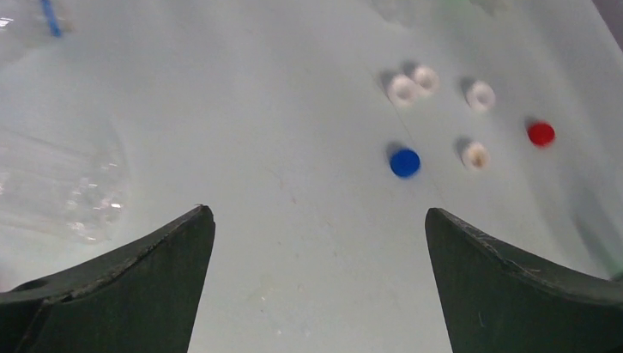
Q: which is nearer, pixel <613, 204> or pixel <391, 134>
A: pixel <391, 134>
Q: what's the real distance pixel <165, 270> to pixel <493, 324>
In centimeters, please. Number only.
A: 8.7
Q: Next, the distance between pixel <412, 226> and pixel <184, 346>. In centimeters, please. Number only.
A: 28.7
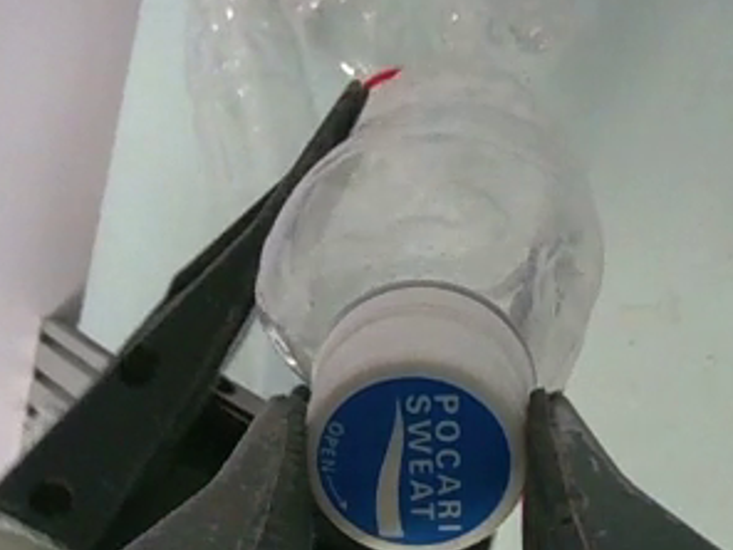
Q: which is nearer, pixel <429, 536> or pixel <300, 315>
A: pixel <429, 536>
Q: what's the real distance pixel <508, 400> to pixel <417, 137>
In centimeters, please. Number only.
A: 5.9
Q: Next, the distance between pixel <637, 221> and pixel <516, 444>. In centimeters, please. Number only.
A: 34.0
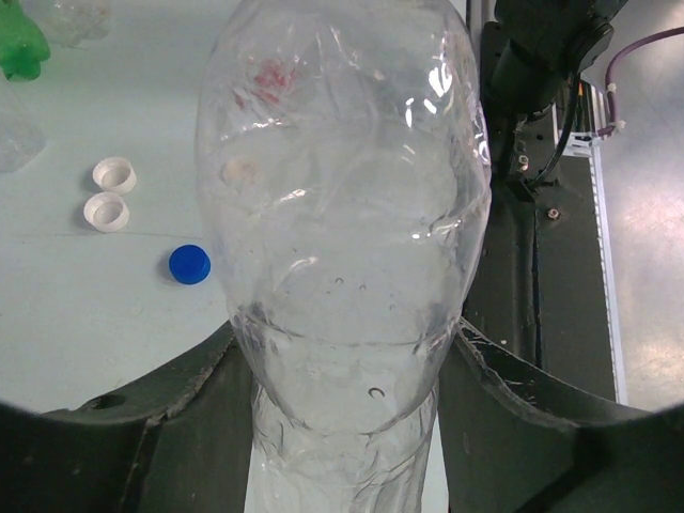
Q: which is nearer, pixel <481, 35> or pixel <531, 475>
A: pixel <531, 475>
Q: what's the real distance pixel <293, 379> to pixel <481, 35>
In centimeters, please. Number only.
A: 50.7
Q: Next, the distance between pixel <580, 126> and pixel <531, 475>. In centimeters, please. Number only.
A: 46.7
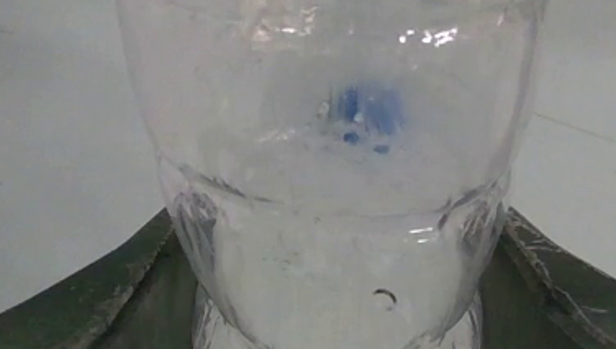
Q: which is nearer, pixel <5, 218> or pixel <551, 344>
A: pixel <551, 344>
Q: what's the real distance pixel <71, 90> to pixel <544, 223>
In centimeters, please. Number only.
A: 27.5
Q: Next, the distance between pixel <5, 218> and pixel <551, 344>. In centimeters, please. Number only.
A: 36.4
